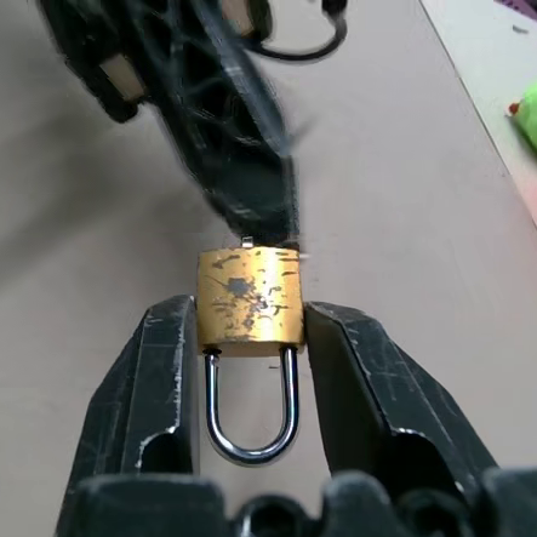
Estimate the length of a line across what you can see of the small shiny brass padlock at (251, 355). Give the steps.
Real span ≈ 4.4 cm
Edges: (247, 246), (255, 464)
Span in pixels = sqrt((255 - 247)^2 + (464 - 246)^2) = 218 px
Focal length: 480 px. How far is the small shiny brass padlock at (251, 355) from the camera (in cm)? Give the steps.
Depth = focal length * real span / span in pixels = 480 * 4.4 / 218 = 9.7 cm
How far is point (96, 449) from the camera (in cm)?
6.2
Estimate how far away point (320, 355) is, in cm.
9.3
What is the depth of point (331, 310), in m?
0.093
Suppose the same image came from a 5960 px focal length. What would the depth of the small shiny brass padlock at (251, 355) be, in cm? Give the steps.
Depth = focal length * real span / span in pixels = 5960 * 4.4 / 218 = 120.3 cm
